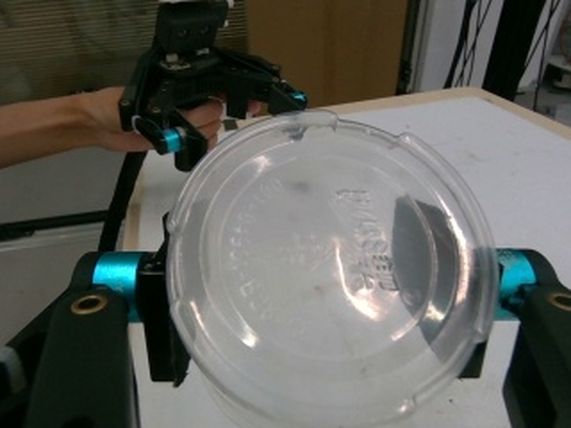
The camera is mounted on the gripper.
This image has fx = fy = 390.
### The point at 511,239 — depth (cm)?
approx. 33.8 centimeters

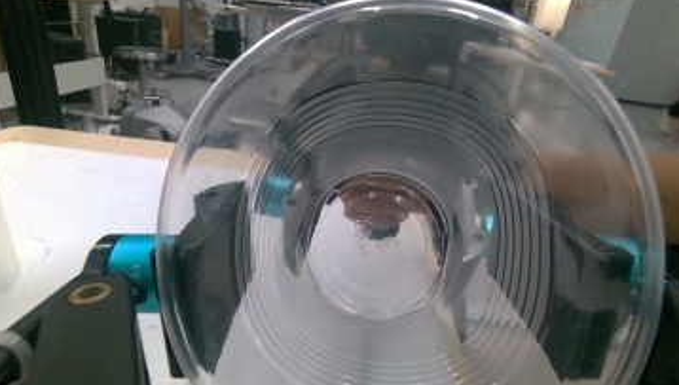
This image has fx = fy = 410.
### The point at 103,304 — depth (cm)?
approx. 6.6 centimeters

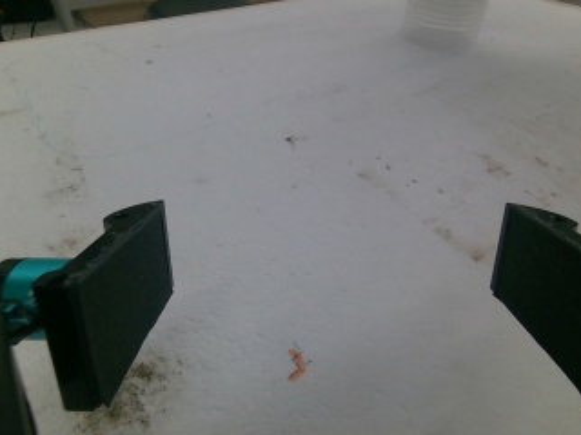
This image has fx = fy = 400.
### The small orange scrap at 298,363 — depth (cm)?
approx. 13.2 centimeters

